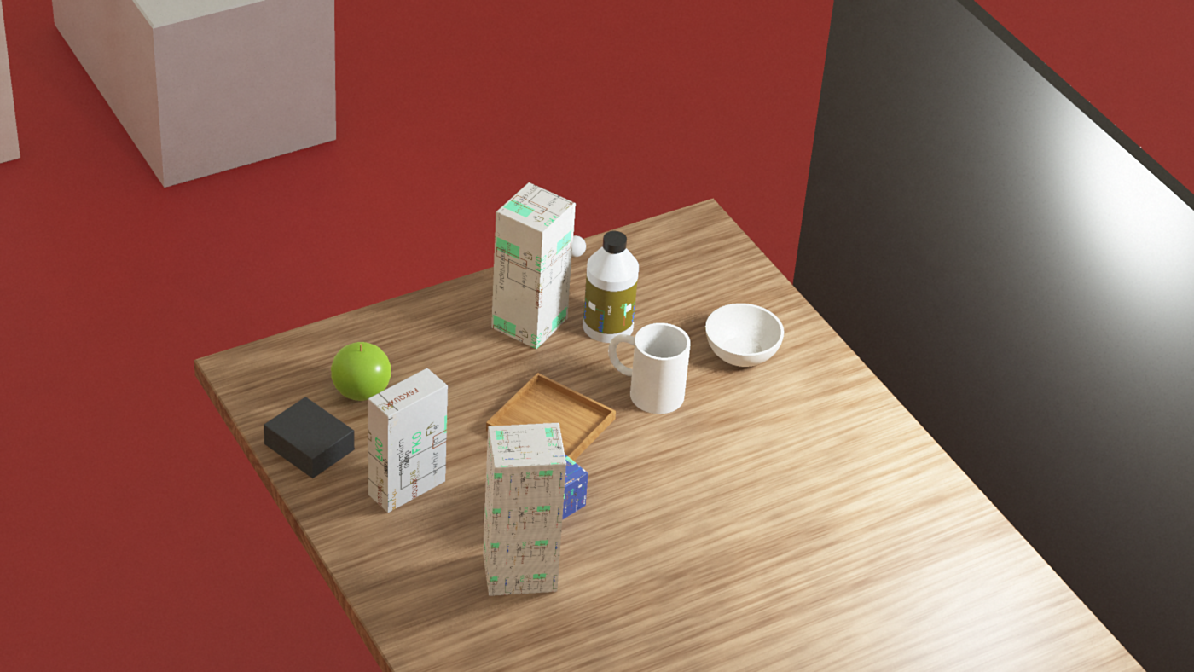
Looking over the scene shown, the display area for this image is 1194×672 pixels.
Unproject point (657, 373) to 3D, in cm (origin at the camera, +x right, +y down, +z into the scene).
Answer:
(7.4, 4.5, 305.7)

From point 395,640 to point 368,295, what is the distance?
184.8 cm

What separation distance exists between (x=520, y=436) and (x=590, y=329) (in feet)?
1.495

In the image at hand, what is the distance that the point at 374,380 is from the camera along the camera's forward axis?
3050 millimetres

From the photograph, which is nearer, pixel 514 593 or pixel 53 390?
pixel 514 593

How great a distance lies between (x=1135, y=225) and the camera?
2.885 metres

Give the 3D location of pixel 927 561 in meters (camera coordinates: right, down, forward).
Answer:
(0.389, 0.266, 2.940)

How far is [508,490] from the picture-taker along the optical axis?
2.747 m

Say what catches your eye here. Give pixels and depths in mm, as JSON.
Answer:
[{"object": "bowl", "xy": [744, 333], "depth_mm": 3213}]

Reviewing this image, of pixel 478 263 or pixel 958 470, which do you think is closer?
pixel 958 470

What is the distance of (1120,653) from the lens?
112.16 inches

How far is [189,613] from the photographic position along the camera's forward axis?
3987 millimetres

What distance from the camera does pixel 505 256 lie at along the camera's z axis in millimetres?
3112

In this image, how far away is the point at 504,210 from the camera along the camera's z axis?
121.21 inches

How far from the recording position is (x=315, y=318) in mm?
4534

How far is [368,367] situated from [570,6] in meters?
2.413

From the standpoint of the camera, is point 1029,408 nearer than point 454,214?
Yes

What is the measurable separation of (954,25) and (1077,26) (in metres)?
2.386
